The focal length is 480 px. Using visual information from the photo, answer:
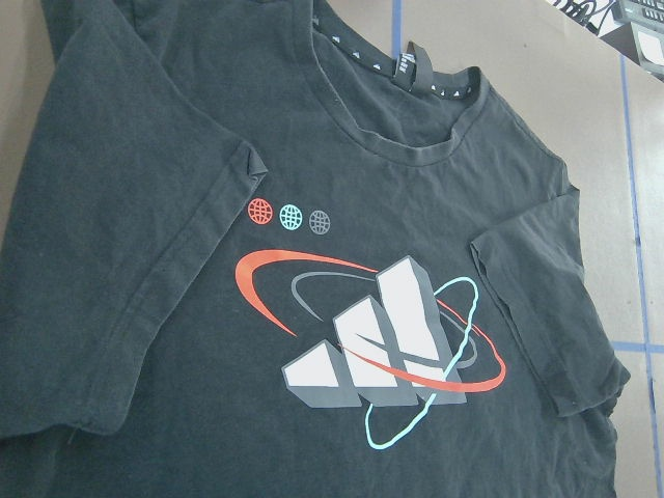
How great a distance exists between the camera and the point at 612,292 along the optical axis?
0.553 meters

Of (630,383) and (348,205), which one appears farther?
(630,383)

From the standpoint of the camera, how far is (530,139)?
50.2 centimetres

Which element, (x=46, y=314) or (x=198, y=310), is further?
(x=198, y=310)

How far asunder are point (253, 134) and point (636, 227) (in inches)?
20.49

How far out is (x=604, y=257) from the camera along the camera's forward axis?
1.820 feet

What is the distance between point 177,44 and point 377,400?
10.94 inches

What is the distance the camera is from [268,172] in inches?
13.02

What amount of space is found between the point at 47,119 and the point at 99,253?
0.074 m

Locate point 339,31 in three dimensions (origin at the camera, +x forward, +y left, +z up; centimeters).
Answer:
(38.5, -0.6, 17.6)

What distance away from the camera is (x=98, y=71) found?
10.65 inches

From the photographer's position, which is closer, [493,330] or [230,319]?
[230,319]

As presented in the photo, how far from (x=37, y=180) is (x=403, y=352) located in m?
0.267

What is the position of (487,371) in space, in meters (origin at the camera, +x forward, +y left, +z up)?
(0.417, -0.133, -0.104)

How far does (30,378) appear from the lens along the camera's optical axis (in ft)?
0.751

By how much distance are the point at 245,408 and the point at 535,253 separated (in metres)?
0.301

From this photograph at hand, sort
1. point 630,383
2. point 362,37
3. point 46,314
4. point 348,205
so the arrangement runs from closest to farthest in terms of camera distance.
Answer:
point 46,314, point 348,205, point 362,37, point 630,383

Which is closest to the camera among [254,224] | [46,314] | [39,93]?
[46,314]

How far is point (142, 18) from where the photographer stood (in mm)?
295

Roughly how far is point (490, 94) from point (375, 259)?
21.8 cm

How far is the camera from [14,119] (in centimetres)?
25.4

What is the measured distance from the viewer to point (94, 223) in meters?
0.261

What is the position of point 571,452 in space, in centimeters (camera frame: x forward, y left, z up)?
(46.3, -23.0, -19.4)
